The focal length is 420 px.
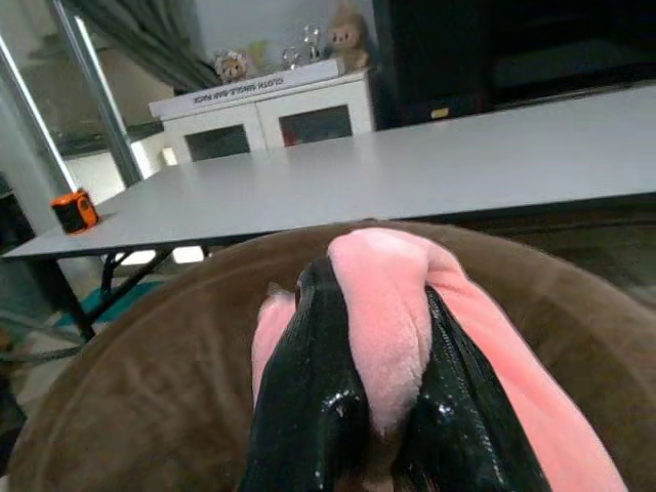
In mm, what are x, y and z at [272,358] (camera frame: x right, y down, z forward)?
(-8, 17, 62)

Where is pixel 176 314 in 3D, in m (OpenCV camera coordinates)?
(-0.226, 0.104, 0.617)

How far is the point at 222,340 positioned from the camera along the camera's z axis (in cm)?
60.3

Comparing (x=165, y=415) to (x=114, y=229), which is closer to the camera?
(x=165, y=415)

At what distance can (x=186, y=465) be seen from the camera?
0.596 meters

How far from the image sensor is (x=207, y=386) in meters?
0.599

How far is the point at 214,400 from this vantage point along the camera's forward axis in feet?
1.967

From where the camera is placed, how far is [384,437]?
60 millimetres

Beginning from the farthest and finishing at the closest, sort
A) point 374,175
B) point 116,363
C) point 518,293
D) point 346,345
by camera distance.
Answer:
1. point 374,175
2. point 116,363
3. point 518,293
4. point 346,345

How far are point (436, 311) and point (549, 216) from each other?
64.6cm

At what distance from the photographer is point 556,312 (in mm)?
433

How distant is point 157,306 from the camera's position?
0.624 metres

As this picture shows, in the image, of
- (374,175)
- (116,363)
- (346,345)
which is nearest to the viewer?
(346,345)

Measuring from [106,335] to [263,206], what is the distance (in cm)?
39.1

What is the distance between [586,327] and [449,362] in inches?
16.74

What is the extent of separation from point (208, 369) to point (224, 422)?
0.270 ft

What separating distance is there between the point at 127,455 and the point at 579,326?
1.899ft

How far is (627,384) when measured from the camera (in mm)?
355

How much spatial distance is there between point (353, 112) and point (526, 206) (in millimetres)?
859

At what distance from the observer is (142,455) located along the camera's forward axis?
567 millimetres

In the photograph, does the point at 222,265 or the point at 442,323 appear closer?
the point at 442,323

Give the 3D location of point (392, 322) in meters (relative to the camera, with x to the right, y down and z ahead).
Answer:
(0.010, 0.012, 0.062)
